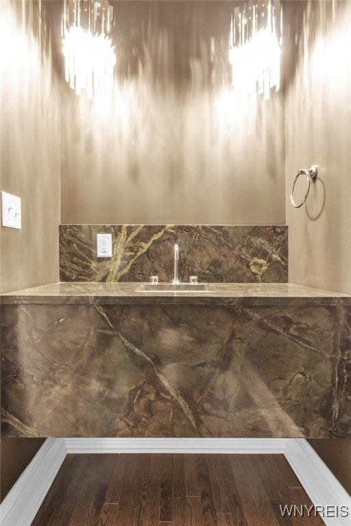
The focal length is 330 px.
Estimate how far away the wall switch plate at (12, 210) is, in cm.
116.8
